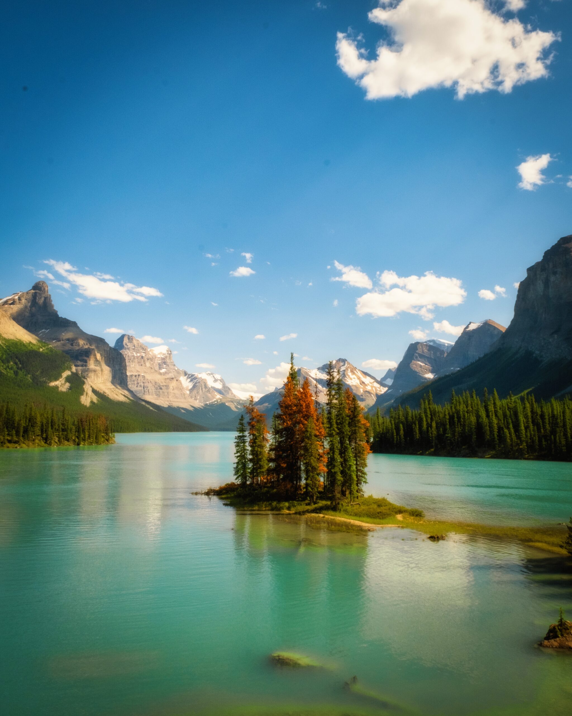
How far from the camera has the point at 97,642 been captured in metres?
19.8

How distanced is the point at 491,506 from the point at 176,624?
4702 centimetres

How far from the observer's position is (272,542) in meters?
38.2

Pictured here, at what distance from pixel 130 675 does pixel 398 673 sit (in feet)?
34.3

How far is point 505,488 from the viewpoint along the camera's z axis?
7444 cm

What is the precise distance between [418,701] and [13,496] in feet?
201

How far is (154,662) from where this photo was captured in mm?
18203

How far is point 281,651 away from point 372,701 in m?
5.16

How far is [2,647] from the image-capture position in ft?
63.8

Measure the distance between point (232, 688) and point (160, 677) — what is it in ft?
9.60

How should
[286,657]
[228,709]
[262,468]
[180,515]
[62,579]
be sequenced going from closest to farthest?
[228,709] → [286,657] → [62,579] → [180,515] → [262,468]

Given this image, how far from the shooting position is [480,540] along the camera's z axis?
3834cm

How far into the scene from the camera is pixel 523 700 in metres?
15.5

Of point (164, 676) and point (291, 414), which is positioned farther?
point (291, 414)

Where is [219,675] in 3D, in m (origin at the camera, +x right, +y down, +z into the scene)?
(-2.64, 12.48, 17.39)

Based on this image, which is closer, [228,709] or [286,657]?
[228,709]

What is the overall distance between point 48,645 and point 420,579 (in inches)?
824

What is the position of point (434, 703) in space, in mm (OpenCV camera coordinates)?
(5185, 12040, 15383)

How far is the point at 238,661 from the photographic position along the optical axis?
1838 centimetres

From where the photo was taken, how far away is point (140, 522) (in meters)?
45.8

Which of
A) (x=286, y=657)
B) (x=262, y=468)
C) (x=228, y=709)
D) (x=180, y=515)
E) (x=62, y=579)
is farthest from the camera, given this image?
(x=262, y=468)

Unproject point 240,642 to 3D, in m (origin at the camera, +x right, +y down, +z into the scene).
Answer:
(-2.07, 12.97, 20.14)

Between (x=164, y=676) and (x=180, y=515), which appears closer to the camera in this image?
(x=164, y=676)
